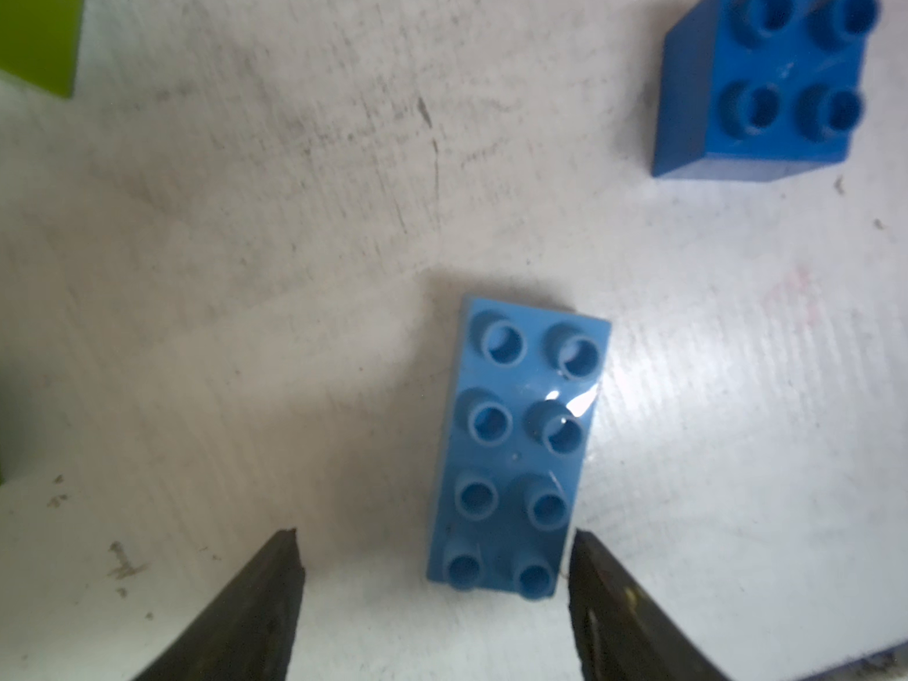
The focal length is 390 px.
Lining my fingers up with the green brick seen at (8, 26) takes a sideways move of 3 in to the left.
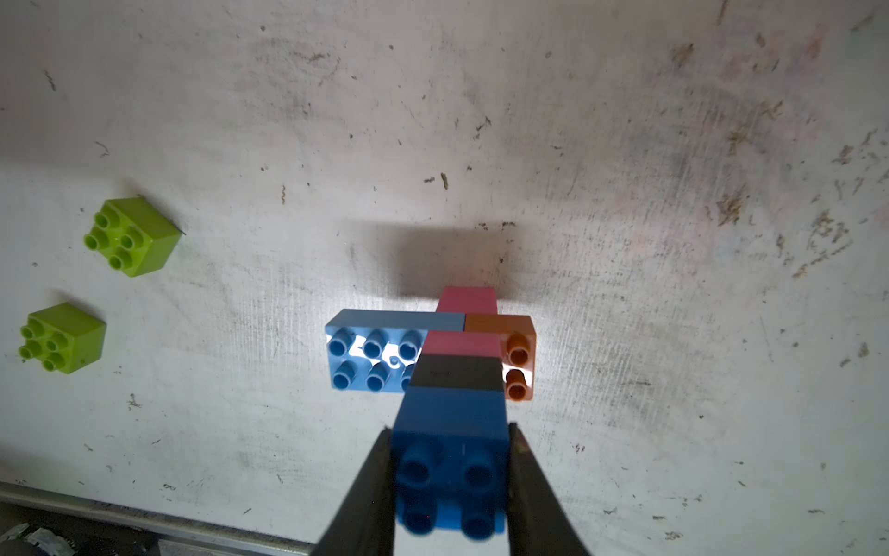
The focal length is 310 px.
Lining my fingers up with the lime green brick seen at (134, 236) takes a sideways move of 7 in to the left.
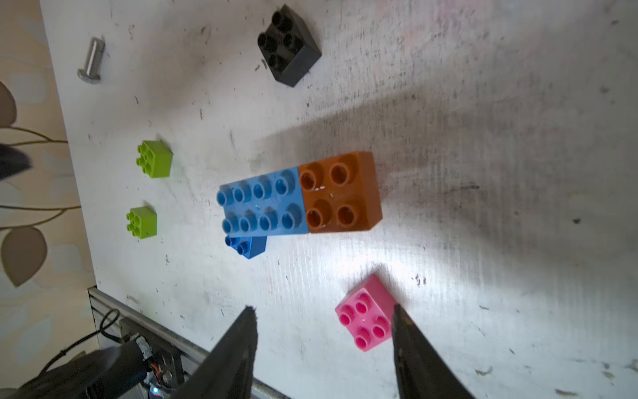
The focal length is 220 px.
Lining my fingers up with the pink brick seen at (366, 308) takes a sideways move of 1 in to the right.
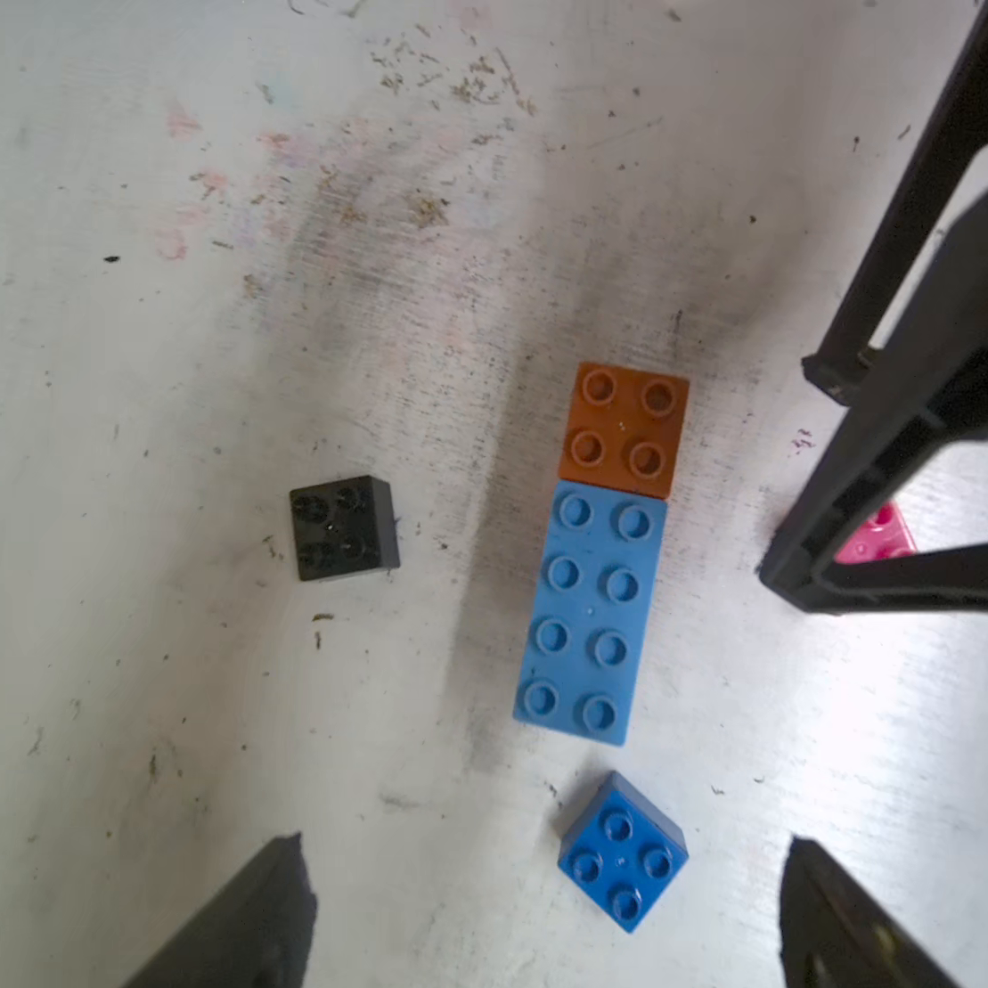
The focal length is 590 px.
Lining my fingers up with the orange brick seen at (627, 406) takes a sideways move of 1 in to the right.
